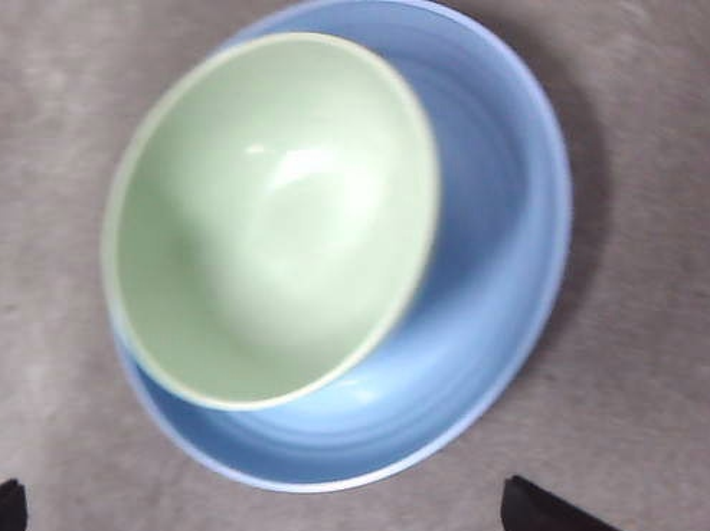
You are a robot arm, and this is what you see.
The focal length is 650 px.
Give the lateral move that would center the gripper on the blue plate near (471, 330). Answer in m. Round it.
right 0.08

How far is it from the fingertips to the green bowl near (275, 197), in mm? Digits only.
194

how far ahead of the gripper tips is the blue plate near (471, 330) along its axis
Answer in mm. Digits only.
127

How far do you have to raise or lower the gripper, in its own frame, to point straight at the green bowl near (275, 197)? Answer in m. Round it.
up 0.03

